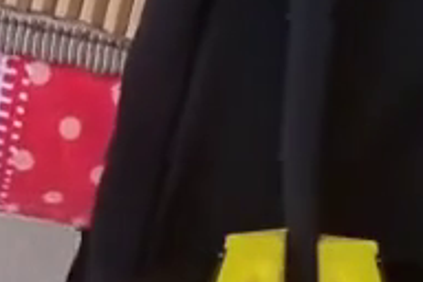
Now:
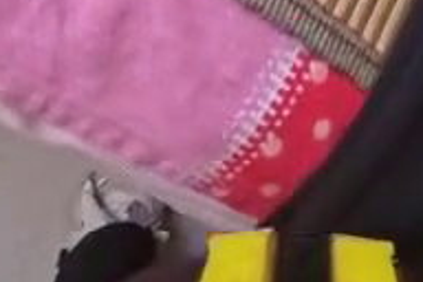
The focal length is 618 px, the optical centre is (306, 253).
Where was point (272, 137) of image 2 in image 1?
[16, 151]
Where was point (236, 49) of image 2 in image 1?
out of view
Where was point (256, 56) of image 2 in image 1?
out of view
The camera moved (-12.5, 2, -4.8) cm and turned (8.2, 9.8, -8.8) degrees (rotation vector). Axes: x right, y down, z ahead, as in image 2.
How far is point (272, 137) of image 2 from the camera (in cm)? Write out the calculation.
In image 1: (16, 151)
Lens distortion: too large to triangulate
Depth ≈ 24.4 cm
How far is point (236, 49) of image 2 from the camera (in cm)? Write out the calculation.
In image 1: out of view, so can't triangulate
Depth ≈ 21.8 cm
